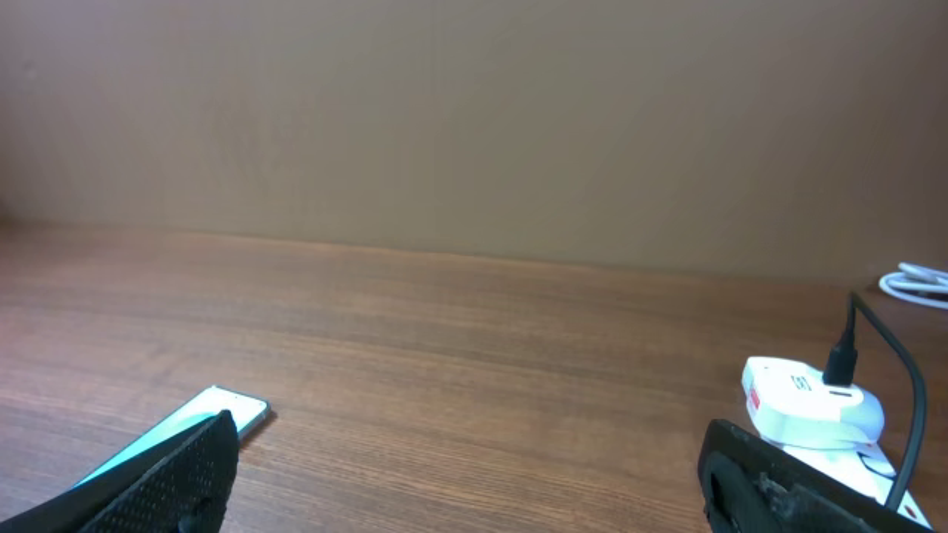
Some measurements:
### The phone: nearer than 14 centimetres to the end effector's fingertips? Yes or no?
no

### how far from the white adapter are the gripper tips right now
29.3 centimetres

